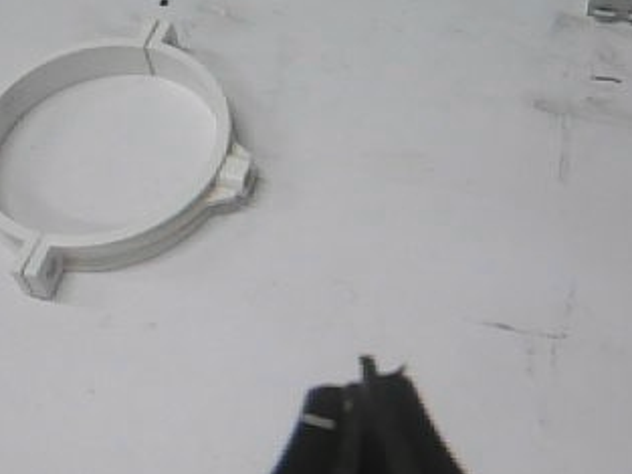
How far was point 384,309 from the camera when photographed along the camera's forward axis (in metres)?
0.419

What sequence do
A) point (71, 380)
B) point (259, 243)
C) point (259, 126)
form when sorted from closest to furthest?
1. point (71, 380)
2. point (259, 243)
3. point (259, 126)

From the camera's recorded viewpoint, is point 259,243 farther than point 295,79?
No

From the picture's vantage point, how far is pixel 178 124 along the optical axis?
1.581 ft

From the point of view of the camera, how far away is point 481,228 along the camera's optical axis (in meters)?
0.436

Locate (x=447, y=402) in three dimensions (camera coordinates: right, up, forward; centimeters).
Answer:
(5.2, -6.5, 39.5)

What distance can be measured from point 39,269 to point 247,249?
0.087 metres

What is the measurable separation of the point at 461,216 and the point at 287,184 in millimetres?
81

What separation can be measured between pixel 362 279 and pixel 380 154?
6.7 centimetres

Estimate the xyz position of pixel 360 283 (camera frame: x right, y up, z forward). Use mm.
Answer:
(19, -20, 426)

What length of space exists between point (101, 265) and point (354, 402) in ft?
1.131

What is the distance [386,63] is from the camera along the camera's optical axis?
0.492m

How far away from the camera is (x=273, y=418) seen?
397 mm

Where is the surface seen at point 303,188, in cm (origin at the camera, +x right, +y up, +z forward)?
(-0.6, 2.2, 45.6)

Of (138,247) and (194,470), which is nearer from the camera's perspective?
(194,470)

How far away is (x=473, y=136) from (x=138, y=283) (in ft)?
0.550

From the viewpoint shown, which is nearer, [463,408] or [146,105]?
[463,408]

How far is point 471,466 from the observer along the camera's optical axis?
38.0cm

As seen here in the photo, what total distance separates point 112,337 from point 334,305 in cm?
9.4

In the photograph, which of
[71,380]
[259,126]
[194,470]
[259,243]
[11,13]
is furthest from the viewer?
[11,13]

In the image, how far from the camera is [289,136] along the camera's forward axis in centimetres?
47.2

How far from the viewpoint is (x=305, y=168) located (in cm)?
46.1

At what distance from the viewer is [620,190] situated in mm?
441
